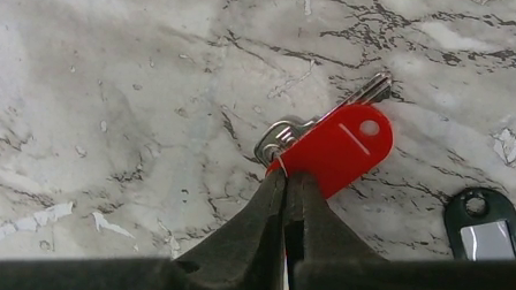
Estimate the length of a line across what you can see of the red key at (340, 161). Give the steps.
Real span ≈ 2.1 cm
Opposite edges: (315, 128), (354, 180)
Span in pixels = √((354 - 315)² + (180 - 128)²) = 65 px
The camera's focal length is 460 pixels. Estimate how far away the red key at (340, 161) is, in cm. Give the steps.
Depth = focal length · real span / span in pixels = 460 · 2.1 / 65 = 14.9 cm
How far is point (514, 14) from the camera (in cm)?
12.3
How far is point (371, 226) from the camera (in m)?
0.155
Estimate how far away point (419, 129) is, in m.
0.140
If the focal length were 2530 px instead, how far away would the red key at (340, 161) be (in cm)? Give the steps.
Depth = focal length · real span / span in pixels = 2530 · 2.1 / 65 = 81.7 cm
